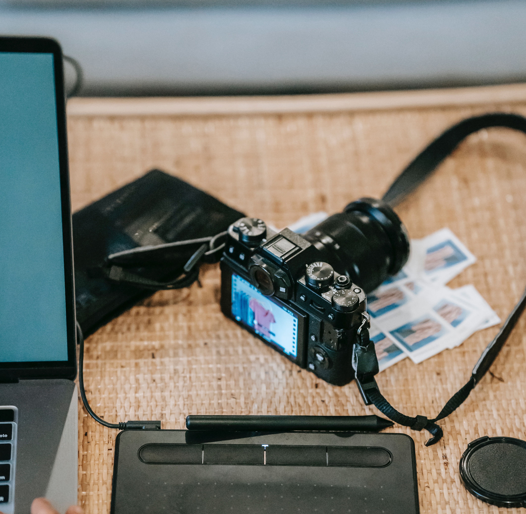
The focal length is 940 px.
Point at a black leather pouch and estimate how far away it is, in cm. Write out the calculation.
Position in the image: (134, 229)
Opposite edges: (76, 292), (195, 188)
Size in pixels = √((195 − 76)² + (292 − 188)²) = 158 px
True size ≈ 13.0 cm
Distance from the camera = focal length × true size ÷ size in pixels = 940 × 13.0 ÷ 158 = 77.3 cm
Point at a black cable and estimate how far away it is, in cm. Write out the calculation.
Position in the image: (81, 384)
Opposite edges: (75, 321), (109, 427)
Size in pixels = √((109 − 75)² + (427 − 321)²) = 111 px
True size ≈ 8.0 cm
Distance from the camera = focal length × true size ÷ size in pixels = 940 × 8.0 ÷ 111 = 67.7 cm
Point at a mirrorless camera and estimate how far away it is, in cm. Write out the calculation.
Position in the image: (311, 283)
Opposite edges: (236, 322), (405, 231)
Size in pixels = √((405 − 236)² + (322 − 231)²) = 192 px
True size ≈ 14.0 cm
Distance from the camera = focal length × true size ÷ size in pixels = 940 × 14.0 ÷ 192 = 68.5 cm
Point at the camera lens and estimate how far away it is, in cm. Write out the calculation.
Position in the image: (363, 242)
Opposite edges: (310, 230), (408, 253)
Size in pixels = √((408 − 310)² + (253 − 230)²) = 101 px
True size ≈ 7.8 cm
Distance from the camera = focal length × true size ÷ size in pixels = 940 × 7.8 ÷ 101 = 72.6 cm
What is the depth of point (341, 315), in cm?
64.0
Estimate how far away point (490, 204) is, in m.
0.823
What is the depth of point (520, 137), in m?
0.888
